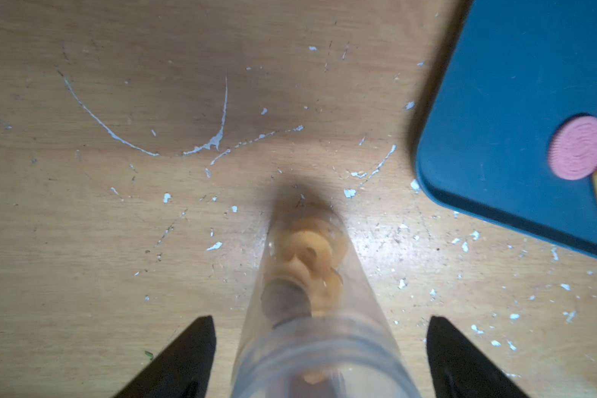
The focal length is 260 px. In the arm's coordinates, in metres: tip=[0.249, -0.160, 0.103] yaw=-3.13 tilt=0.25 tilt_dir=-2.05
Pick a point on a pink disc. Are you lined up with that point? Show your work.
Pink disc: at (578, 144)
Going straight down, the gripper lands at: (300, 226)
Offset right in the picture ≈ 0.201 m
Offset up in the picture ≈ 0.056 m
Picture right, in the arm's axes = (cos(yaw), sin(yaw)) = (cos(-3.13), sin(-3.13)) = (-1.000, -0.012)
Picture up, in the arm's axes = (-sin(yaw), cos(yaw)) = (0.012, -1.000)
Move = offset right × picture right + offset up × picture up = 0.201 × (-1.000, -0.012) + 0.056 × (0.012, -1.000) = (-0.200, -0.058) m
New position = tip + move = (0.249, -0.160) + (-0.200, -0.058) = (0.049, -0.218) m
Distance to move = √((-0.200)² + (-0.058)²) = 0.208 m
Lined up (within 0.02 m)? 0.208 ≥ 0.02, so no
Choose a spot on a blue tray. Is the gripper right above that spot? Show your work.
Blue tray: at (546, 57)
Going straight down, the gripper lands at: (300, 226)
Offset right in the picture ≈ 0.164 m
Offset up in the picture ≈ 0.109 m
Picture right, in the arm's axes = (cos(yaw), sin(yaw)) = (cos(-3.13), sin(-3.13)) = (-1.000, -0.012)
Picture up, in the arm's axes = (-sin(yaw), cos(yaw)) = (0.012, -1.000)
Move = offset right × picture right + offset up × picture up = 0.164 × (-1.000, -0.012) + 0.109 × (0.012, -1.000) = (-0.163, -0.111) m
New position = tip + move = (0.249, -0.160) + (-0.163, -0.111) = (0.086, -0.271) m
Distance to move = √((-0.163)² + (-0.111)²) = 0.197 m
Lined up (within 0.02 m)? 0.197 ≥ 0.02, so no
